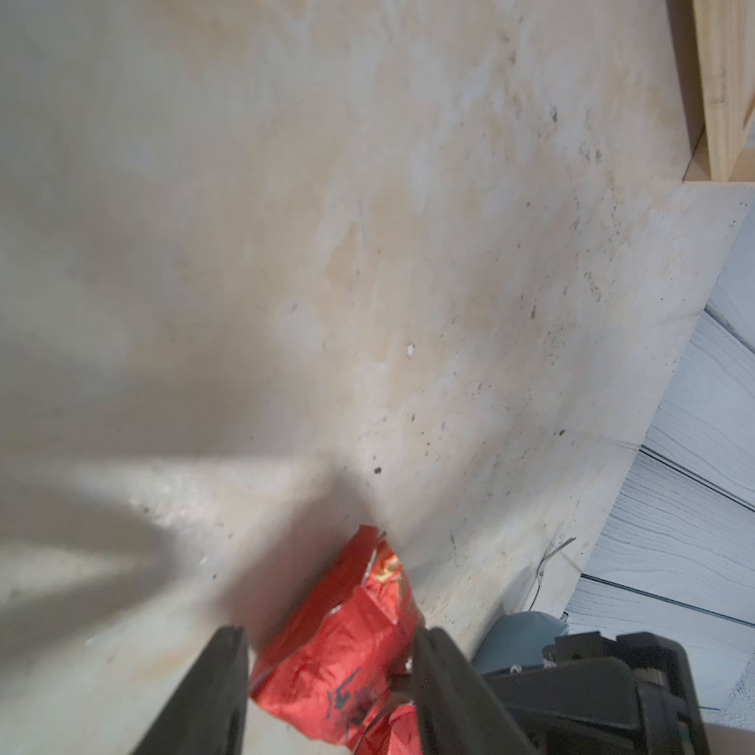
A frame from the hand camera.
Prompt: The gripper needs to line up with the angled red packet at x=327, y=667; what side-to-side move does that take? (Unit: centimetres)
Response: 0.2 centimeters right

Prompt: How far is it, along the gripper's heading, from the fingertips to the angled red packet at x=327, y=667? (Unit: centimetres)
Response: 1.1 centimeters

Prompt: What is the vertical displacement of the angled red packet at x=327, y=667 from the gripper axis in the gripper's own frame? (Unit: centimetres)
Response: 2.7 centimeters down

